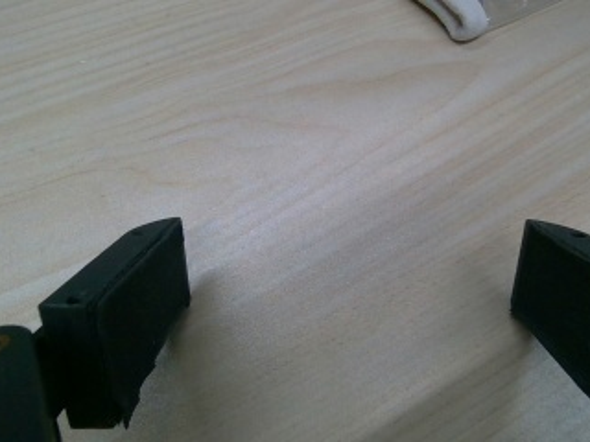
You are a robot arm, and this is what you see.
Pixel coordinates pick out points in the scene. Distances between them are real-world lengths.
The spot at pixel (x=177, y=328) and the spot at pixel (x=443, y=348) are 6.6 cm apart.
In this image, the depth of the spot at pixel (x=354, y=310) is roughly 10.2 cm.
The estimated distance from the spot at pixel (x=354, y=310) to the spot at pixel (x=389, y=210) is 3.1 cm.
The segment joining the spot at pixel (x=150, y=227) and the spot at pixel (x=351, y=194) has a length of 5.8 cm.
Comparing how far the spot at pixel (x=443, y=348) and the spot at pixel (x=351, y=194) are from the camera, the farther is the spot at pixel (x=351, y=194).
